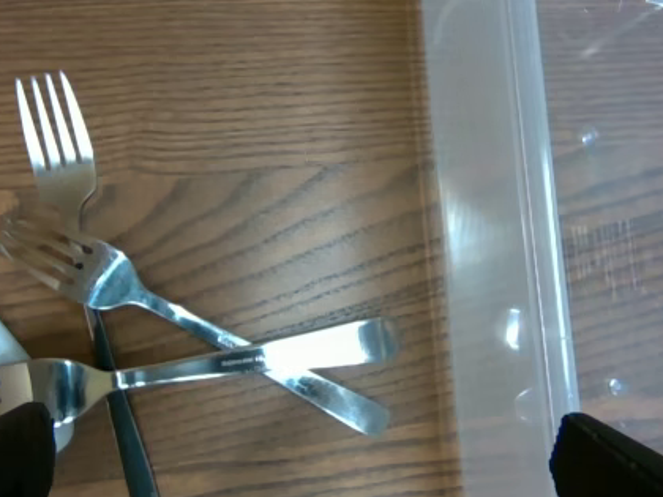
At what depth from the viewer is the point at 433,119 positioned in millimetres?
244

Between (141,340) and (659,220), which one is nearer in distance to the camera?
(141,340)

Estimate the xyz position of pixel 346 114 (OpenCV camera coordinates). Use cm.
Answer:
(0.7, -6.2, 23.7)

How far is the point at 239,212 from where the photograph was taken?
223mm

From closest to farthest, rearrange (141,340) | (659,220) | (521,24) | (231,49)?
(521,24) < (141,340) < (231,49) < (659,220)

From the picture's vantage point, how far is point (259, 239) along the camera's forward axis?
0.733 ft

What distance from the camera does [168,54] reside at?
0.737ft

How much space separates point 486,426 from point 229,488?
116mm

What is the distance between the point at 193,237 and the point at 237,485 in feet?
0.345

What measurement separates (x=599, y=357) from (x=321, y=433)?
137 mm

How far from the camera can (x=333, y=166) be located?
233 millimetres

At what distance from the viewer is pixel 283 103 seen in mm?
232

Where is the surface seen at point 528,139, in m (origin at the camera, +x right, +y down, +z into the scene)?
(0.054, -0.030, 0.145)

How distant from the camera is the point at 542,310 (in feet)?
0.466

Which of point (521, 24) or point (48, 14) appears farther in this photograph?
point (48, 14)

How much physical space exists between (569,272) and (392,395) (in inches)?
4.08

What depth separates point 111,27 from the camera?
0.726 ft

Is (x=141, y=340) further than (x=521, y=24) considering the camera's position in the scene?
Yes

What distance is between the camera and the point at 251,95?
0.754ft

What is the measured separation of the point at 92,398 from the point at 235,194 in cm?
10.0

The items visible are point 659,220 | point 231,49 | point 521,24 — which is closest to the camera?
point 521,24

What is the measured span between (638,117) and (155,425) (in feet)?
0.897

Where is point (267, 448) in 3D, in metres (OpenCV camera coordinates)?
(-0.027, 0.084, 0.214)
